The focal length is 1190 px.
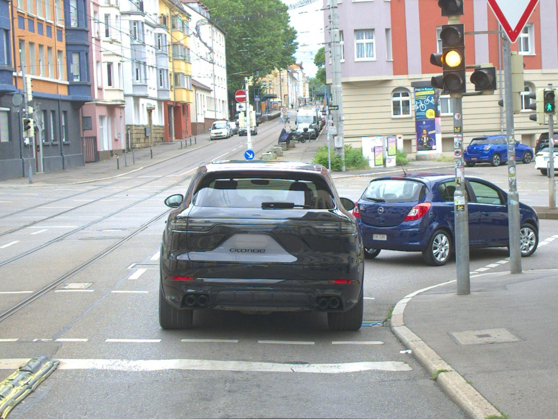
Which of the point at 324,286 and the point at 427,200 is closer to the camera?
the point at 324,286

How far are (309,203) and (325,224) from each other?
0.26 meters

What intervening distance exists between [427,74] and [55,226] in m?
42.7

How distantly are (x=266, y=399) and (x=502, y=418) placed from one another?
5.85ft

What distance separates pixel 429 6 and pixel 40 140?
79.3 ft

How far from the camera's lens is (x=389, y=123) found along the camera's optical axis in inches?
2678

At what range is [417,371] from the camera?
953 centimetres

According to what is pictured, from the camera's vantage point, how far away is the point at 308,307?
416 inches

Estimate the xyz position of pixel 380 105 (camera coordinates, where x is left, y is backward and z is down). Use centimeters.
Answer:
(-575, -6797, -589)

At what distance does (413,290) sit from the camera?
16.1 meters

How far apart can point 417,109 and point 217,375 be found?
2368 inches

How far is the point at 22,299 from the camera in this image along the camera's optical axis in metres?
14.3

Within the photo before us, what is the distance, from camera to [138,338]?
11.3m

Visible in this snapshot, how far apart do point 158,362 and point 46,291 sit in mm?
5626

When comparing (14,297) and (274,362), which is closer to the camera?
(274,362)

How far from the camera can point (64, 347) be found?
34.9ft

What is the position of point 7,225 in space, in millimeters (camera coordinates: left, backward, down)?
(6619, -29107, 390)

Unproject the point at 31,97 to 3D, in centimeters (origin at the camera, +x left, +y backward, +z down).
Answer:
(1168, -5644, -524)

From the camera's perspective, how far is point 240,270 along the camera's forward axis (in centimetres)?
1049

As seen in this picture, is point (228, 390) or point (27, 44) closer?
point (228, 390)

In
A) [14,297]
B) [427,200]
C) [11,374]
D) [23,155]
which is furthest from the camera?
[23,155]

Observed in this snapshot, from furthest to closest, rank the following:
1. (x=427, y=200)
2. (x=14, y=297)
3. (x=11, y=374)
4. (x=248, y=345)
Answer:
(x=427, y=200) > (x=14, y=297) > (x=248, y=345) > (x=11, y=374)

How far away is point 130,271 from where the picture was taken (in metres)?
17.6
